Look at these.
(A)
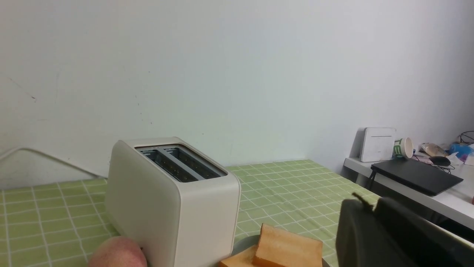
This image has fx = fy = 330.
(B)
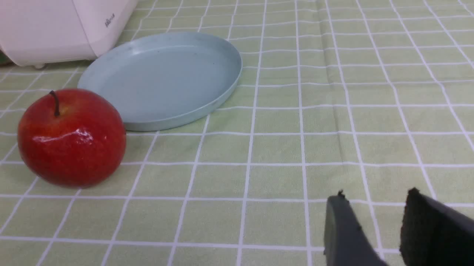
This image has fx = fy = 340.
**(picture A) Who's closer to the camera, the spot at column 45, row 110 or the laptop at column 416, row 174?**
The spot at column 45, row 110

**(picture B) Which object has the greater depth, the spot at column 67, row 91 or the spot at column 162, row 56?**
The spot at column 162, row 56

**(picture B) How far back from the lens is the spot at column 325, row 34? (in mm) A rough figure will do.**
About 453 mm

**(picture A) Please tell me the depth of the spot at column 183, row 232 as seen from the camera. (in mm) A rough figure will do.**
About 446 mm

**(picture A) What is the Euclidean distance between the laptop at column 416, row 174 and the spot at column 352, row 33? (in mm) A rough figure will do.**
About 574 mm

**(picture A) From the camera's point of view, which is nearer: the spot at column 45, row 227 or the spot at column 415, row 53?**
The spot at column 45, row 227

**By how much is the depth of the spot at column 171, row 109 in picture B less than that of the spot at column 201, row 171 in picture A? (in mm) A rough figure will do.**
171 mm

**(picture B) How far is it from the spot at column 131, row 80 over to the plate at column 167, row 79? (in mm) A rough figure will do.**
About 46 mm

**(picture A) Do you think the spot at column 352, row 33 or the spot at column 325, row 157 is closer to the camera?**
The spot at column 352, row 33

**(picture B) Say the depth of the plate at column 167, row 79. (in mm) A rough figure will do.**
About 406 mm

